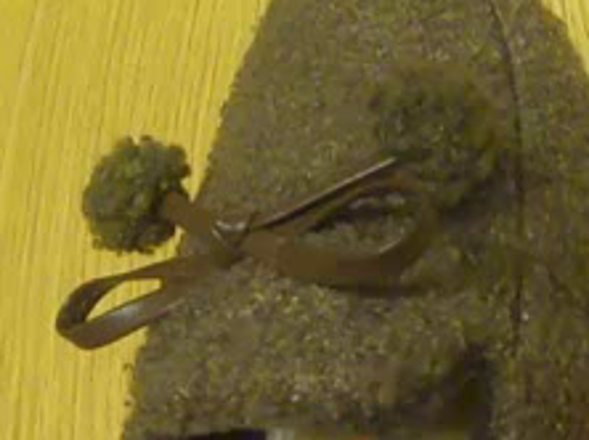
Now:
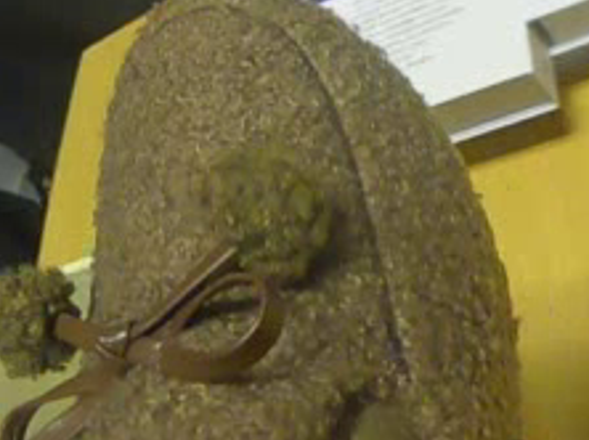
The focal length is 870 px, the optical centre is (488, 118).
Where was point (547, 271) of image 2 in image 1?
out of view
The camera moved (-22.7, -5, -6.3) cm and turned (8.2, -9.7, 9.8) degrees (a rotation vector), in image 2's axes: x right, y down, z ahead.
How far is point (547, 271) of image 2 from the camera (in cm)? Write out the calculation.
In image 1: out of view, so can't triangulate
Depth ≈ 41.9 cm
